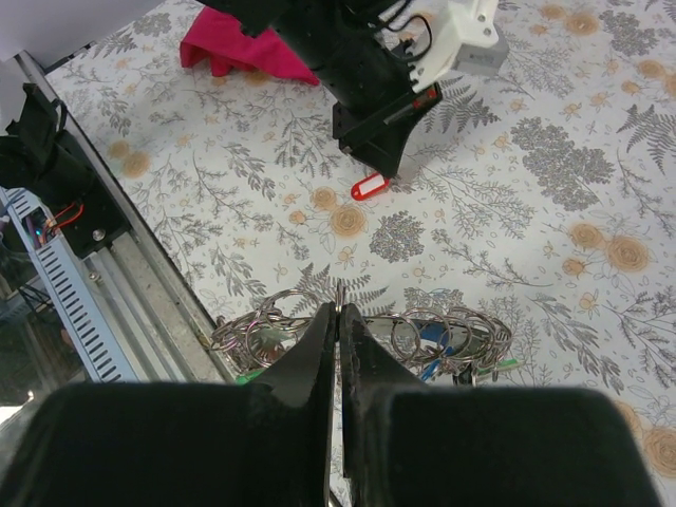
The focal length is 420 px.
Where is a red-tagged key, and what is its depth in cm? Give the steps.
Pixel: (374, 184)
Edges: (352, 196), (383, 178)
Size in pixels = √((383 - 352)² + (196 - 178)²) = 36 px
Real size ≈ 4.0 cm
Distance from the camera = focal length · real size / size in pixels = 420 · 4.0 / 36 = 46.7 cm
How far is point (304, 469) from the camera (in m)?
0.06
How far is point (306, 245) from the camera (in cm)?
45.9
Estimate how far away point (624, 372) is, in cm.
37.4
